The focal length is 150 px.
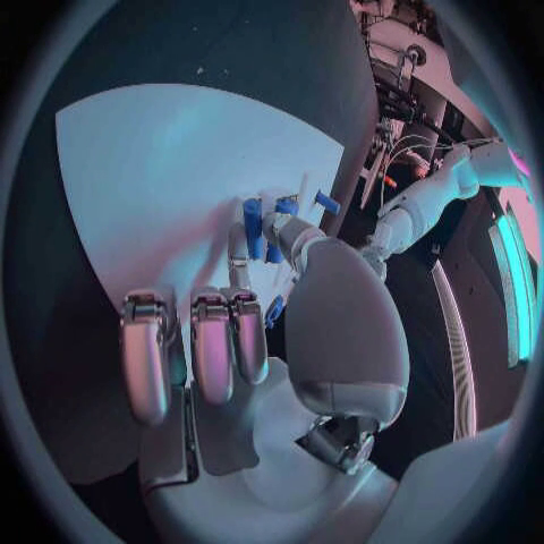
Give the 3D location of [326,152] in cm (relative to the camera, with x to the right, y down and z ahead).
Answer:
(9.9, -16.2, 22.0)

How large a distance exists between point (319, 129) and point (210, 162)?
0.167m

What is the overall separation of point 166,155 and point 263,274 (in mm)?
190

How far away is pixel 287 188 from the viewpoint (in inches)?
7.14

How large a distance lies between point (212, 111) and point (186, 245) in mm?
79

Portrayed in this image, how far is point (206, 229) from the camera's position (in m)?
0.118

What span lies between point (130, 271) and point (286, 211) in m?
0.139

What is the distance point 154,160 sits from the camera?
2.49 inches

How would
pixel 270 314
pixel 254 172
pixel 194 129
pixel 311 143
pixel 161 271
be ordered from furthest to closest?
pixel 270 314 → pixel 311 143 → pixel 254 172 → pixel 161 271 → pixel 194 129

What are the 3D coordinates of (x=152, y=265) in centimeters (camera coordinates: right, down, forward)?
(-8.3, -0.3, 9.1)

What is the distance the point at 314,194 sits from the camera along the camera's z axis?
25.1 cm

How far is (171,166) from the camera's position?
0.240 feet

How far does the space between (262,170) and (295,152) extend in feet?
0.185

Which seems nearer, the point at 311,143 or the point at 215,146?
the point at 215,146

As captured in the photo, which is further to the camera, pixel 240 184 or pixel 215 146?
pixel 240 184

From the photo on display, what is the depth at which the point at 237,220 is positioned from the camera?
0.463 ft

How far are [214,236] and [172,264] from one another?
0.041 metres

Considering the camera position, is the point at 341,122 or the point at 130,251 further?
the point at 341,122

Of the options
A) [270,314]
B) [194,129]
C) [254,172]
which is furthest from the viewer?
[270,314]

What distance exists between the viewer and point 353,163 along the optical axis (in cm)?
38.4

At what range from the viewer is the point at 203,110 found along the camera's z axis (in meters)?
0.070

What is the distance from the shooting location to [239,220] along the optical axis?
0.468 feet

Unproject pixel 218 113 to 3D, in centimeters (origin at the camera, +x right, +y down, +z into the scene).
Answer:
(-3.3, -8.3, 7.8)
